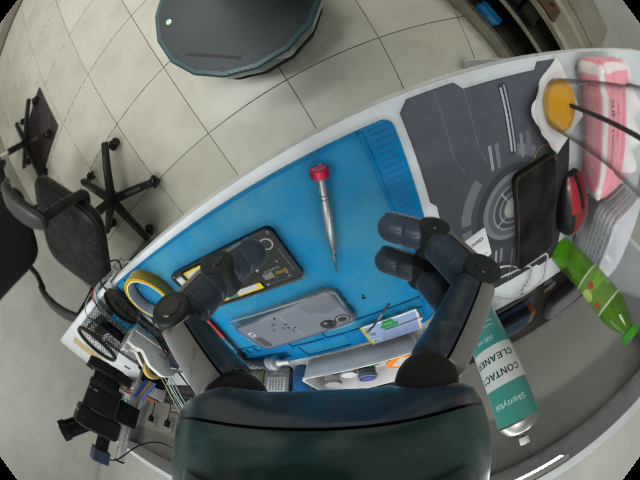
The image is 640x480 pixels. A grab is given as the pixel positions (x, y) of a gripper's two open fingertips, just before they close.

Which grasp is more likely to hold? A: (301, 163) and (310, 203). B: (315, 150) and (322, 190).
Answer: B

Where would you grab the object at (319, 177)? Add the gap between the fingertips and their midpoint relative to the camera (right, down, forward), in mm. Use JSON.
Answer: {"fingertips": [[316, 152], [321, 188]], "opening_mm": 32, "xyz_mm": [0, -56, 185]}

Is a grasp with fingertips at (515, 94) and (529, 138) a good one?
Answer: No

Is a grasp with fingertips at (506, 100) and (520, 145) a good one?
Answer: No

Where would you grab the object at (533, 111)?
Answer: [[525, 87], [537, 131]]

